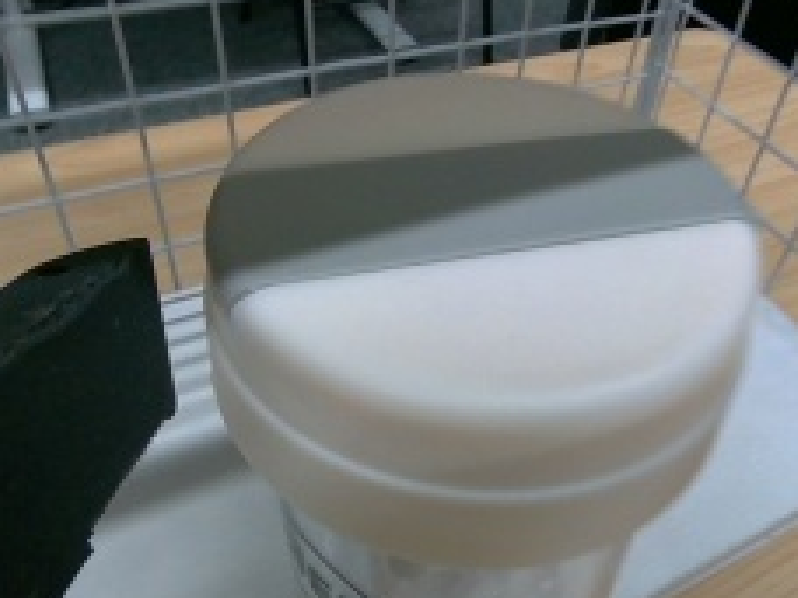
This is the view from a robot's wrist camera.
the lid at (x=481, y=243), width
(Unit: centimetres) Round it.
7 cm

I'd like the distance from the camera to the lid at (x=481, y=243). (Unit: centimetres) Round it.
10 cm

